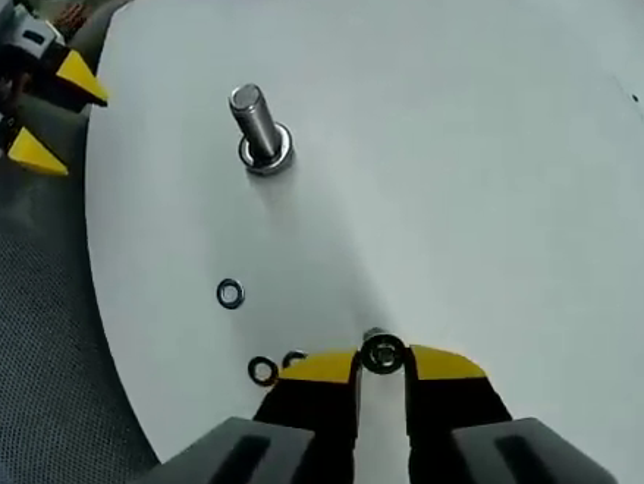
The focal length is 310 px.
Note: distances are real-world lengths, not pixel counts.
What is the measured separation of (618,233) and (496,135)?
141 mm

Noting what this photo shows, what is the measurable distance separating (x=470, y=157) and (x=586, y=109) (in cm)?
16.2

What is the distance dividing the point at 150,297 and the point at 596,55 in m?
0.534

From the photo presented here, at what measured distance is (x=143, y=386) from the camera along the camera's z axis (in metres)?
0.185

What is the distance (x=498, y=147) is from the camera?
7.81 inches

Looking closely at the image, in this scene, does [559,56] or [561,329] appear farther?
[559,56]

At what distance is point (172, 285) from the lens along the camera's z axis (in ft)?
0.655

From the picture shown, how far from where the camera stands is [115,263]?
20.9 centimetres

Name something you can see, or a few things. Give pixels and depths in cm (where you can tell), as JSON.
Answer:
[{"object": "small dark ring washer", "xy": [380, 355]}, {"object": "white round table", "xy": [498, 113], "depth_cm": 20.5}]

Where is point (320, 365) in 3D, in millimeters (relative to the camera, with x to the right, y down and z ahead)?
(-1, 41, 97)

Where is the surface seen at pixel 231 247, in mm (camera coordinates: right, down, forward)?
(-61, 4, 201)

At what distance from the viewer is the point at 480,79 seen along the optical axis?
0.704 ft

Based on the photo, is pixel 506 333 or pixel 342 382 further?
pixel 506 333

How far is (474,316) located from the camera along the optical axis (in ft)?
0.573

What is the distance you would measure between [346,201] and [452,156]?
83 millimetres

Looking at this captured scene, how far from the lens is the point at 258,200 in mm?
207

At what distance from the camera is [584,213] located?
17.9 centimetres

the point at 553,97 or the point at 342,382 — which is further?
the point at 553,97
